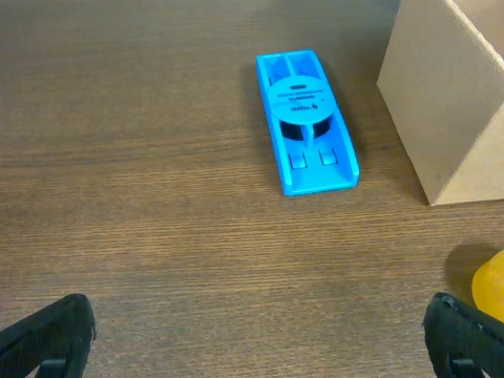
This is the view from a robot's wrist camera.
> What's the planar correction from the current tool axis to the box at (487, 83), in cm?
right 11.2, up 4.6
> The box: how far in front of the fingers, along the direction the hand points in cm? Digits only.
10.3
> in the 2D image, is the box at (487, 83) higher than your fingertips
yes
